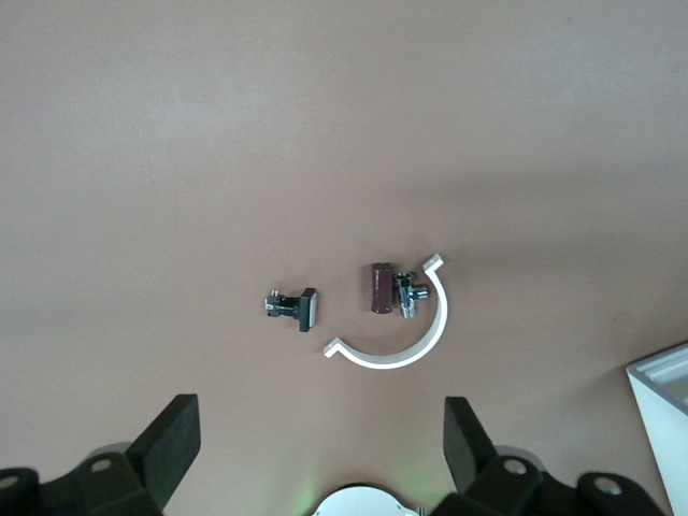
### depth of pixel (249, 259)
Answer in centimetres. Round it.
54

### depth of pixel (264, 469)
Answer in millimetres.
631

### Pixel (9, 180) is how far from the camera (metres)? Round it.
0.50

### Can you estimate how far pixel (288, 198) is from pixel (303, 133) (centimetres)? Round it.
8

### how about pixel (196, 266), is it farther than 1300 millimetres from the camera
No.

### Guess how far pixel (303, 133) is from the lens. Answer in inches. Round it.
20

